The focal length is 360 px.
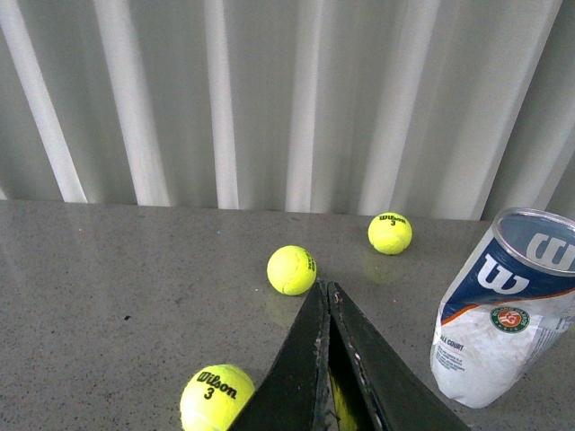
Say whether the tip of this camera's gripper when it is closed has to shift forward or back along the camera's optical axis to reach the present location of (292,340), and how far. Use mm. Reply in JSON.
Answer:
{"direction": "back", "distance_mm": 28}

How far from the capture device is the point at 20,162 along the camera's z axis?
67.8 centimetres

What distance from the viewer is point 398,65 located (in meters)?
0.562

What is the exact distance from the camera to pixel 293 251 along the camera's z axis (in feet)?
1.569

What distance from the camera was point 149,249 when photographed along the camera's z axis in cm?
57.3

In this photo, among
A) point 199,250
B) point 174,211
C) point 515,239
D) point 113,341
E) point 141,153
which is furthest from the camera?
point 174,211

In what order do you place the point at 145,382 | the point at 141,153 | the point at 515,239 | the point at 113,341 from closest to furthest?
1. the point at 515,239
2. the point at 145,382
3. the point at 113,341
4. the point at 141,153

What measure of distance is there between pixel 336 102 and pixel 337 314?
1.831ft

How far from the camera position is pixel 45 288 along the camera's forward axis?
0.483 metres

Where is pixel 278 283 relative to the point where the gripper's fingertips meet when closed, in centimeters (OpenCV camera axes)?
(-2.1, 6.1, 37.2)

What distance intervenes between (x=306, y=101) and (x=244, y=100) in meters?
0.101

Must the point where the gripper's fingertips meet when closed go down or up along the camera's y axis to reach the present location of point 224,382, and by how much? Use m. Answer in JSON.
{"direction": "down", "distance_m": 0.119}

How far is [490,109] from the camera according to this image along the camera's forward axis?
0.593 metres

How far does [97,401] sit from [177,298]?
15.4 centimetres

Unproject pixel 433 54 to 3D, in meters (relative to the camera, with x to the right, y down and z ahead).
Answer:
(0.225, -0.255, 0.546)

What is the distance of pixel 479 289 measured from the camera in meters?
0.298

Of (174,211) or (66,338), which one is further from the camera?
(174,211)

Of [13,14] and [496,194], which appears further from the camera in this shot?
[496,194]

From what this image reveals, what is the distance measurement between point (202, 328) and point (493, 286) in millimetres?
321

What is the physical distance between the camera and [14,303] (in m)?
0.456

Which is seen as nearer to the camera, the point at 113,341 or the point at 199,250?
the point at 113,341

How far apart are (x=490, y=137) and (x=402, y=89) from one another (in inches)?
7.21

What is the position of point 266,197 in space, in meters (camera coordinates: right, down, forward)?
(-0.041, -0.047, 0.720)

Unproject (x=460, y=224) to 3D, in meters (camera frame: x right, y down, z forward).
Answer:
(0.339, 0.008, 0.697)

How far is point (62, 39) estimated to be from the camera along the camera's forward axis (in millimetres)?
548

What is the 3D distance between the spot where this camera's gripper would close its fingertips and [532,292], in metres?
0.249

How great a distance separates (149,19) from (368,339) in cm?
59.5
